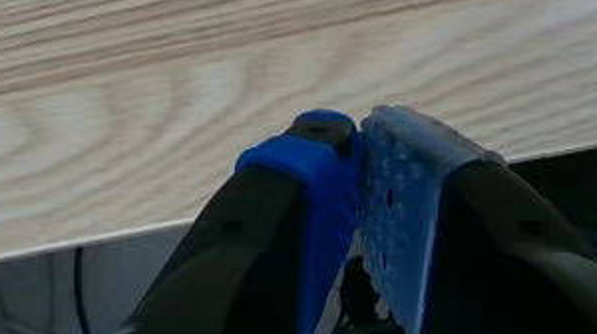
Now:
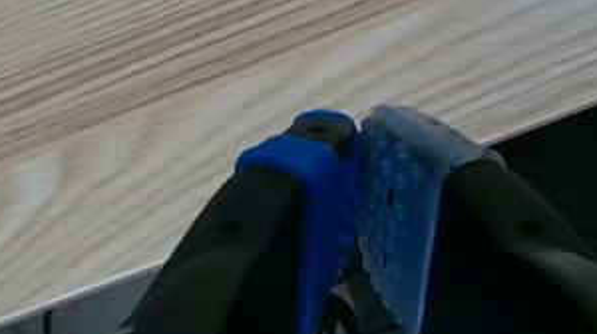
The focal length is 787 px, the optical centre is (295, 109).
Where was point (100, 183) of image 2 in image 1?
[292, 101]
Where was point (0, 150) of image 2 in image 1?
[188, 49]
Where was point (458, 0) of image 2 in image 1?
out of view
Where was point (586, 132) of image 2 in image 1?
out of view
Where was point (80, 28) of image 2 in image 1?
out of view
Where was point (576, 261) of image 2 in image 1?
on the gripper
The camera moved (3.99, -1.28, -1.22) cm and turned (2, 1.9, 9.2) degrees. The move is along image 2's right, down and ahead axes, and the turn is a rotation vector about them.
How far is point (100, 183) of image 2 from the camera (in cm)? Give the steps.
Match in image 1: (292, 101)
Lens distortion: small
Corrected for the turn = (292, 101) rotated by (-2, -1.9, -9.2) degrees = (267, 131)
Shift in x = 267 - 100 = 167 px
Pixels from centre = 267 - 295 = -28 px
Depth = (focal length × move right - pixels from centre × move ahead) / shift = (787 × 3.99 - (-28) × (-1.22)) / 167 = (3140.13 - 34.16) / 167 = 3105.97 / 167 = 18.6 cm
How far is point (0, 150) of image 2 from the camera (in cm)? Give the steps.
Match in image 1: (188, 49)
Lens distortion: small
Corrected for the turn = (188, 49) rotated by (-2, -1.9, -9.2) degrees = (156, 96)
Shift in x = 156 - 0 = 156 px
Pixels from centre = 156 - 295 = -139 px
Depth = (focal length × move right - pixels from centre × move ahead) / shift = (787 × 3.99 - (-139) × (-1.22)) / 156 = (3140.13 - 169.58) / 156 = 2970.55 / 156 = 19.0 cm
